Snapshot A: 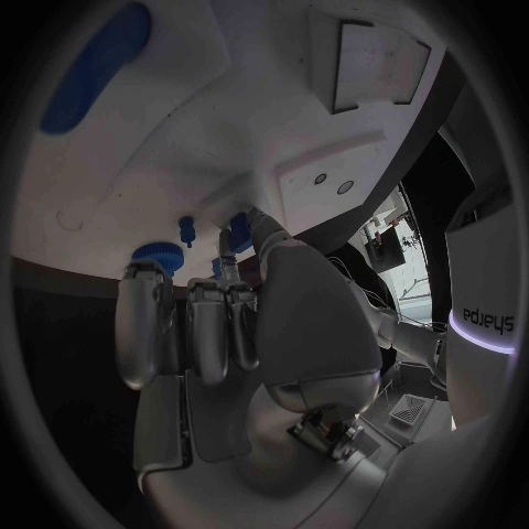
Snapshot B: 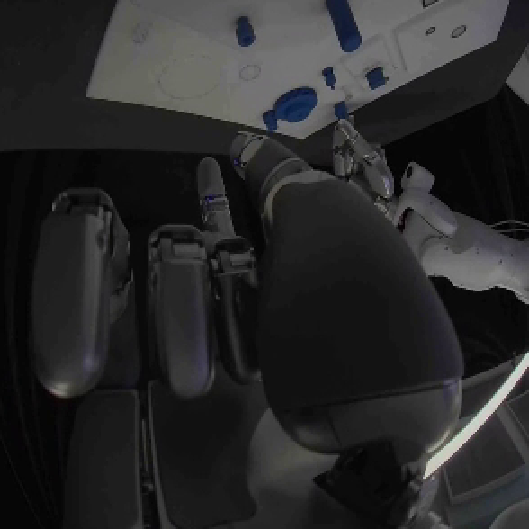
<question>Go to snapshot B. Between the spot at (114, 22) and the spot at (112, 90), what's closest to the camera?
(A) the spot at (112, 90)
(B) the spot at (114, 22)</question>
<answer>(B) the spot at (114, 22)</answer>
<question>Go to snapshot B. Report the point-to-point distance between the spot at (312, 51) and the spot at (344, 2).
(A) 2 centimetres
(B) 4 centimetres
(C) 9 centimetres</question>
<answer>(C) 9 centimetres</answer>
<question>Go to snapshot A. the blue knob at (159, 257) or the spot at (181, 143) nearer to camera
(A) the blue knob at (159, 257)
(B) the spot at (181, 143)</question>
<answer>(B) the spot at (181, 143)</answer>
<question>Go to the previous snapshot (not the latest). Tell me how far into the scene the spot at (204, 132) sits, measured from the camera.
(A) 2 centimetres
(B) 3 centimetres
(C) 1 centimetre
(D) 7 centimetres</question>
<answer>(D) 7 centimetres</answer>
